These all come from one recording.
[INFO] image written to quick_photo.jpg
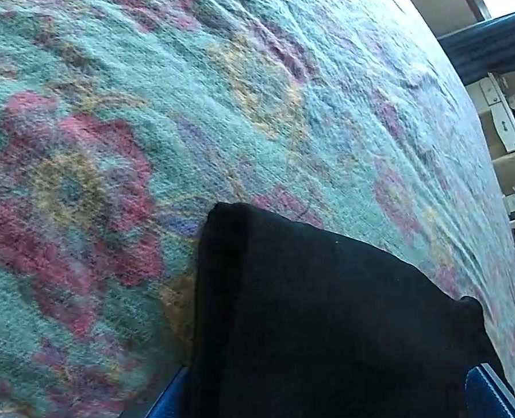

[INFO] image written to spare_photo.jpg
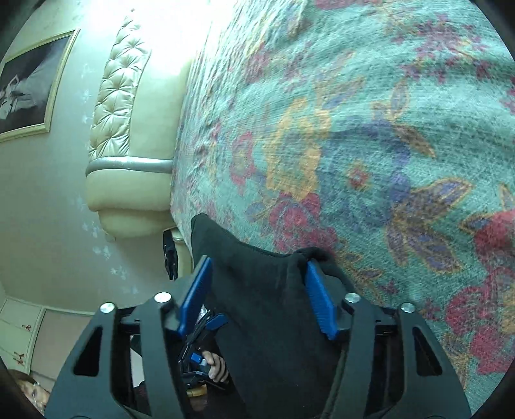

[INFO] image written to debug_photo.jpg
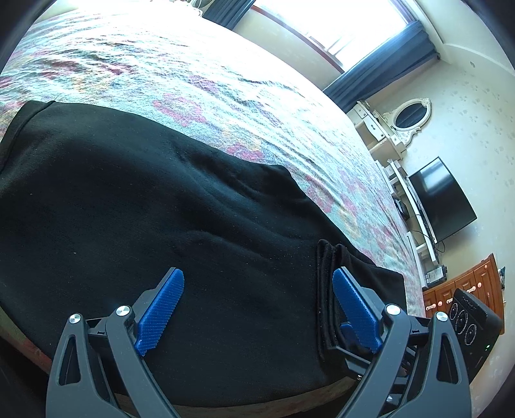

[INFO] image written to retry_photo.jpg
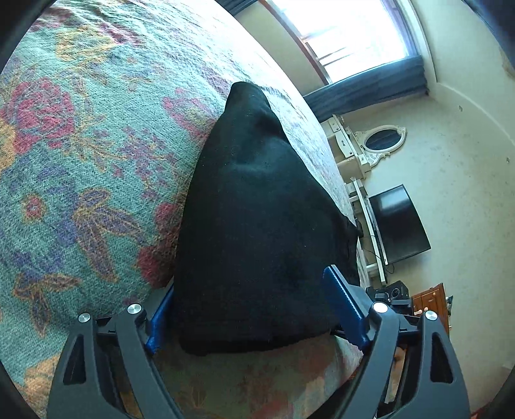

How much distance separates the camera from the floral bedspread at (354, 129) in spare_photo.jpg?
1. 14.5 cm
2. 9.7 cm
2
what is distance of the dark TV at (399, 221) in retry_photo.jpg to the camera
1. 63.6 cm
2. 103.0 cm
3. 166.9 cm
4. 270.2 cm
3
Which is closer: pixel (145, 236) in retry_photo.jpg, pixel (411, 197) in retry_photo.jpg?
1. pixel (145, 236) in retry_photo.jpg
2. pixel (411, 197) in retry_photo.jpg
1
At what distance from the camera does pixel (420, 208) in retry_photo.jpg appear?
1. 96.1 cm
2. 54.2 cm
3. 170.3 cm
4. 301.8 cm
3
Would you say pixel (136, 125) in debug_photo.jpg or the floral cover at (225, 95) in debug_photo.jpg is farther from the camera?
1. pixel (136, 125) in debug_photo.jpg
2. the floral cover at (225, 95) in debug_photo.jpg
2
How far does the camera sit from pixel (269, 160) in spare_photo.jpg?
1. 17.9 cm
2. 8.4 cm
1
